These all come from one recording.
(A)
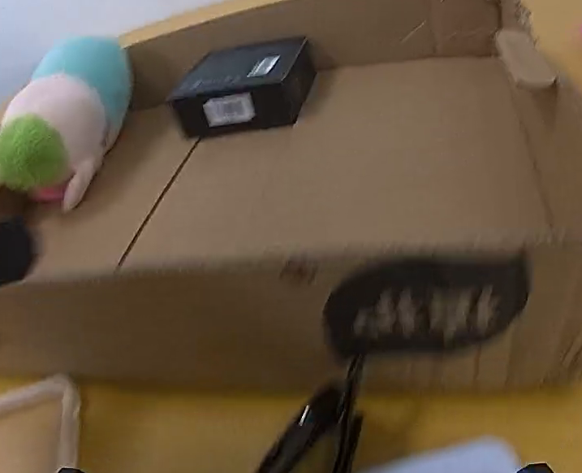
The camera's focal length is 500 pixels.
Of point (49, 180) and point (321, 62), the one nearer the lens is point (49, 180).
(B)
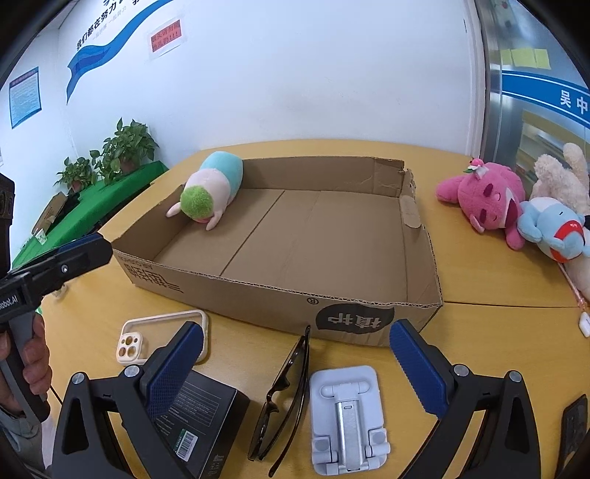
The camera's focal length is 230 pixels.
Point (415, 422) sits 14.7 centimeters from the camera.
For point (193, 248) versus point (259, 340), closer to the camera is point (259, 340).
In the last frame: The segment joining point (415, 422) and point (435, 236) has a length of 29.8 centimeters.
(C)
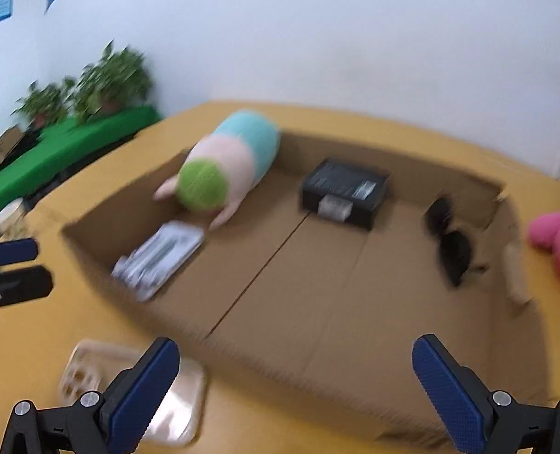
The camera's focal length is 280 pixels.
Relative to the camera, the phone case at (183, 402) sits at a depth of 18.6 centimeters.
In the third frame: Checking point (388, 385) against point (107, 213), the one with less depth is point (388, 385).
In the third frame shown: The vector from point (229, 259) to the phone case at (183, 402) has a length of 16.4 centimeters.
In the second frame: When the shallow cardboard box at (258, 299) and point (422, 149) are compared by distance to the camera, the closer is the shallow cardboard box at (258, 299).
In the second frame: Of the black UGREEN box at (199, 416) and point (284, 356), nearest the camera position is the black UGREEN box at (199, 416).
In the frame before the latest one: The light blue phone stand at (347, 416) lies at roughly 15.1 centimeters from the camera.
